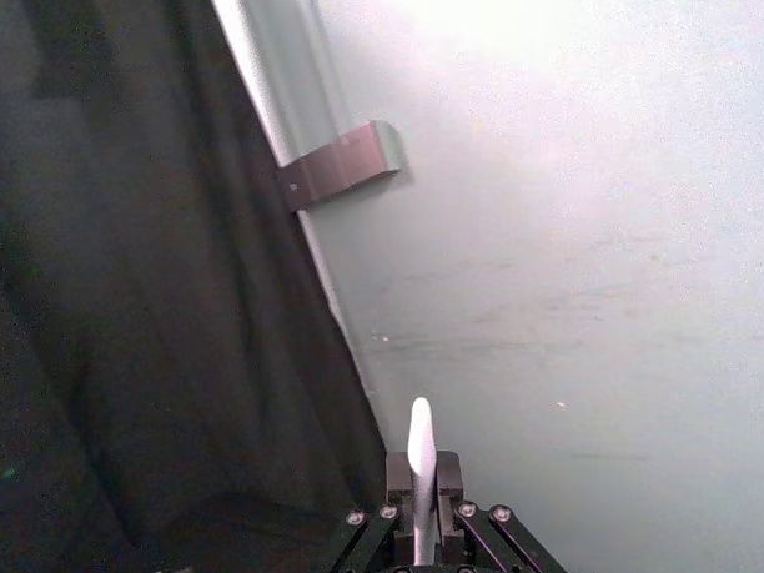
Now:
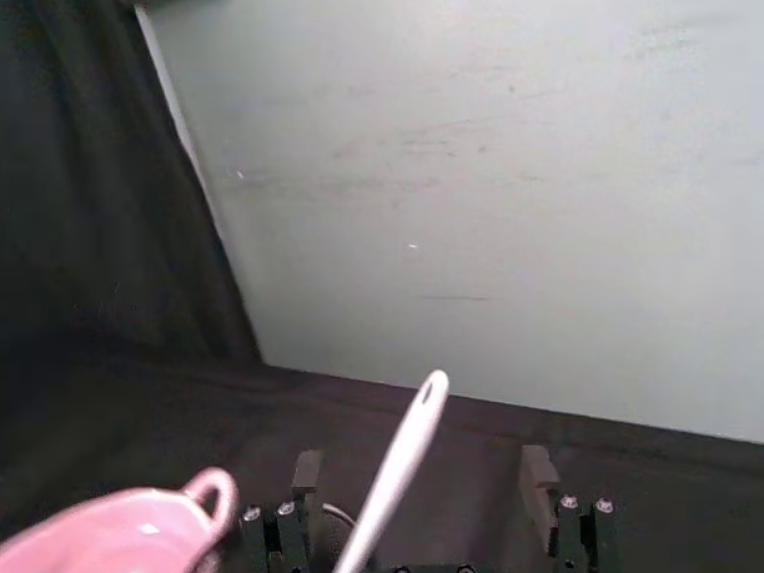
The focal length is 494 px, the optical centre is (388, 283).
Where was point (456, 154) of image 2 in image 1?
[602, 317]
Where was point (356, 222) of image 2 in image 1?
[502, 382]
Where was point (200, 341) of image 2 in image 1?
[348, 498]
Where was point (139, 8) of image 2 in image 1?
[301, 210]
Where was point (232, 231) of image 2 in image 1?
[377, 389]
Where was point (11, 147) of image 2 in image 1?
[203, 333]
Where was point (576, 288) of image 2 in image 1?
[758, 451]
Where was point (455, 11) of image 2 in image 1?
[588, 196]
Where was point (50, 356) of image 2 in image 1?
[228, 523]
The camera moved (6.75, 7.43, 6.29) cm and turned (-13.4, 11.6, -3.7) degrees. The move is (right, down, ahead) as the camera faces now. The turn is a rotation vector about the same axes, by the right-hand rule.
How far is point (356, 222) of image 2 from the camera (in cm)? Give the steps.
Same point in image 1: (502, 382)
Lens distortion: small
Without the rotation = (502, 382) rotated by (13.4, -11.6, 3.7) degrees = (396, 268)
Shift in y = 268 − 222 = 46 px
Pixels from centre = 268 − 283 = -15 px
Depth = (focal length × move down − pixels from centre × move ahead) / shift = (494 × 7.43 − (-15) × 6.29) / 46 = (3670.42 − (-94.35)) / 46 = 3764.77 / 46 = 81.8 cm
